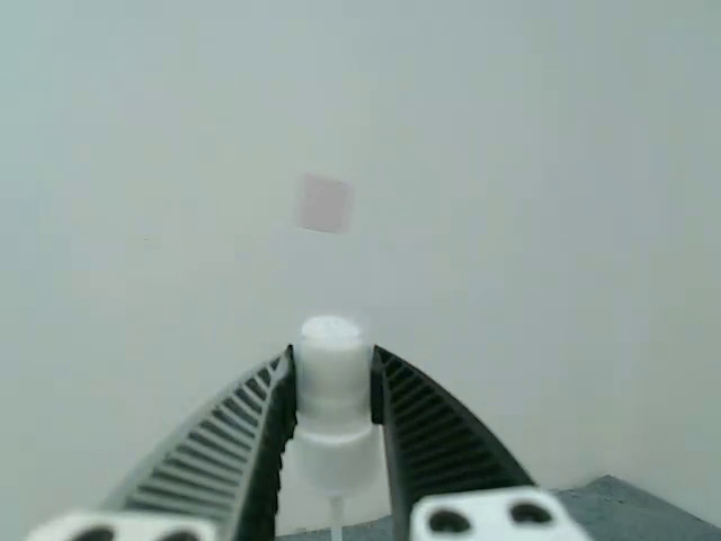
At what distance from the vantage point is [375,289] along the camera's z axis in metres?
0.59

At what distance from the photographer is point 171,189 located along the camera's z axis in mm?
492

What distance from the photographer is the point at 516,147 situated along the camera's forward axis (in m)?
0.65

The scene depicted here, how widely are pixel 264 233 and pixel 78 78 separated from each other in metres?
0.21

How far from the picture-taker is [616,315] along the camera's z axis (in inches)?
29.98

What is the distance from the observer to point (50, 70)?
0.44 metres

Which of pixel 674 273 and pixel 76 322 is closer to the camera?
pixel 76 322

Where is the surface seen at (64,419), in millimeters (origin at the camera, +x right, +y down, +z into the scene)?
(-269, 135, 467)

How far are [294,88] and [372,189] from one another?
0.14 meters

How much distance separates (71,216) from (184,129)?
0.13 meters

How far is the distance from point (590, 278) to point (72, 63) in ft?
2.21

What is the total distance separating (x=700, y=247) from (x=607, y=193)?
0.482 feet

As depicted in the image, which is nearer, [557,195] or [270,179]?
[270,179]

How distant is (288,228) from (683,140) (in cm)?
61.2

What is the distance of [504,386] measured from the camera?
2.227 feet

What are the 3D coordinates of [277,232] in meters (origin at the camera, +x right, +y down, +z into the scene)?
(-0.086, -0.042, 0.538)

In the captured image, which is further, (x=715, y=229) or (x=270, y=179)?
(x=715, y=229)

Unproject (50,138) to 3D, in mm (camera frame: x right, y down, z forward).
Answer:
(-271, -118, 447)

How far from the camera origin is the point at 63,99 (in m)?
0.45

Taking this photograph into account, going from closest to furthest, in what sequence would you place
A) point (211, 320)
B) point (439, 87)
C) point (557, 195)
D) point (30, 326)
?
point (30, 326) < point (211, 320) < point (439, 87) < point (557, 195)

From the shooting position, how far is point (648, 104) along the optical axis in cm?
73.3

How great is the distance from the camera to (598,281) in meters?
0.73

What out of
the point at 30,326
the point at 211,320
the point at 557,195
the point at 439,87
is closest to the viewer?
the point at 30,326
